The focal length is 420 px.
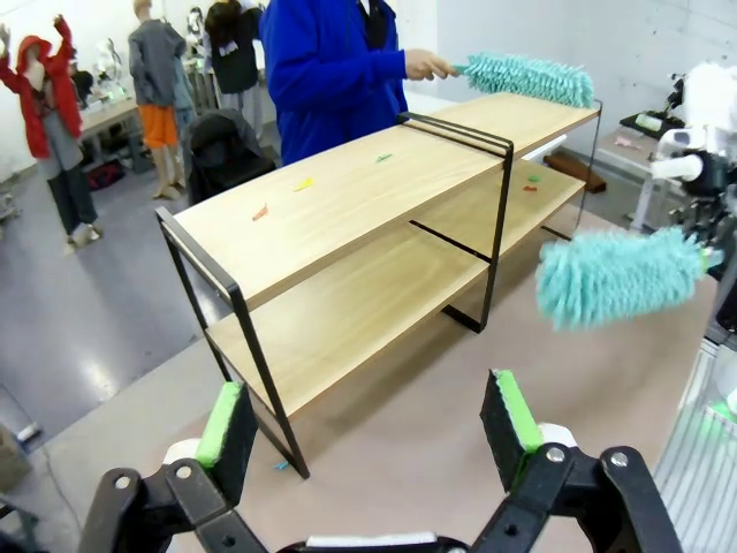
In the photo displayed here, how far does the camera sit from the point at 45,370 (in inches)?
70.52

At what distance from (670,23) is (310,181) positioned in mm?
3244

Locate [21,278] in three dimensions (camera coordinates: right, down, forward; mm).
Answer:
(-2679, -34, 2431)

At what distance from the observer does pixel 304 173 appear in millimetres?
514

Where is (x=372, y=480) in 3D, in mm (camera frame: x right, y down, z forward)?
(6, 280, 546)

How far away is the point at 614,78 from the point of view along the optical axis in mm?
2546

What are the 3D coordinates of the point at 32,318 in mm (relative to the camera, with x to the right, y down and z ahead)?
(-2196, 235, 2101)

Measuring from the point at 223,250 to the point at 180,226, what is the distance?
0.215ft

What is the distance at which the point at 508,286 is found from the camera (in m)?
0.84

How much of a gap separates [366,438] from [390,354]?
0.557 feet

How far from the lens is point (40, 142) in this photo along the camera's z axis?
78.99 inches

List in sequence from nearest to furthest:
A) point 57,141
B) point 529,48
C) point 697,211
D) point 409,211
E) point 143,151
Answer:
1. point 409,211
2. point 697,211
3. point 57,141
4. point 529,48
5. point 143,151

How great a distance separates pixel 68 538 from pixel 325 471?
4.691 ft

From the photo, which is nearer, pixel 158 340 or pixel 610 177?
pixel 158 340

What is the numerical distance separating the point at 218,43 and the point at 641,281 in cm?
345.2

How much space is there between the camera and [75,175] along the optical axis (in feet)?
7.80

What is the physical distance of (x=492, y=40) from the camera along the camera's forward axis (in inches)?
114.56

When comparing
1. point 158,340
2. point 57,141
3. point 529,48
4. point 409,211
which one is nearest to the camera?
point 409,211

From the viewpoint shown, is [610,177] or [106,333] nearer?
[106,333]

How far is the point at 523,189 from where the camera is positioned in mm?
820

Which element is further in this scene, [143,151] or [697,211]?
[143,151]

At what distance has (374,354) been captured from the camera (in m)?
0.52

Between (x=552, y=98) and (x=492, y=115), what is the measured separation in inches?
7.99
